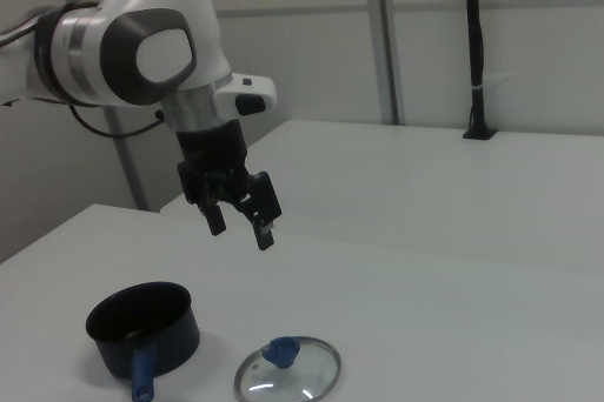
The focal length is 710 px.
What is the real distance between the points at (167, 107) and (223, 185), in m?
0.113
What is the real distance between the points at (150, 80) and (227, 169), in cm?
17.1
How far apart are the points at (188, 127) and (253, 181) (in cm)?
9.4
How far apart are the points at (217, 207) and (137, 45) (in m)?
0.294
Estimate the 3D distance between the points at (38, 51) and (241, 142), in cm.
23.4
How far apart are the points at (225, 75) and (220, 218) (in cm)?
21.6
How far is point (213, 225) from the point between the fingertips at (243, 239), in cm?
4.7
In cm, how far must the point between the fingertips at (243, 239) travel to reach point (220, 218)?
4.8
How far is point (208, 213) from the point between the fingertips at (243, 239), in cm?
5.6
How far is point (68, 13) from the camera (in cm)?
71.6
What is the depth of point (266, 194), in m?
0.853
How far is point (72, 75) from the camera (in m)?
0.703
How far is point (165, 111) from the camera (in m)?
0.808
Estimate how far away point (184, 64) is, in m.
0.729
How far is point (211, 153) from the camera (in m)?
0.828
